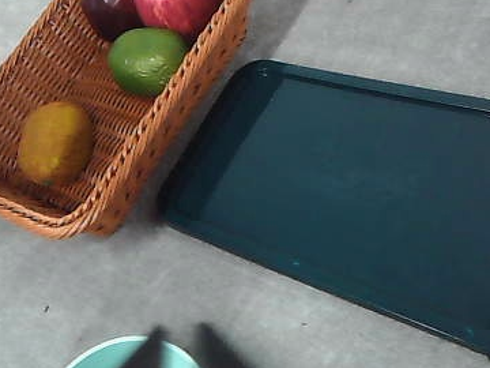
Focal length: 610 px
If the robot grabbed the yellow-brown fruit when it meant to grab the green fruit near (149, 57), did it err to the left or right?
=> left
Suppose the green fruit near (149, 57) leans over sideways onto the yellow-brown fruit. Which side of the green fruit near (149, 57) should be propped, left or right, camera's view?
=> left
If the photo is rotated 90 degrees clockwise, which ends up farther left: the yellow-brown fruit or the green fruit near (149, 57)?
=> the yellow-brown fruit
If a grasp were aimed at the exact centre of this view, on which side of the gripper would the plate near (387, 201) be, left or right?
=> right
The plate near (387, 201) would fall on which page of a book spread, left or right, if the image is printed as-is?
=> right
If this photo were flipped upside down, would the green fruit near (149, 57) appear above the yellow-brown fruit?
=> no
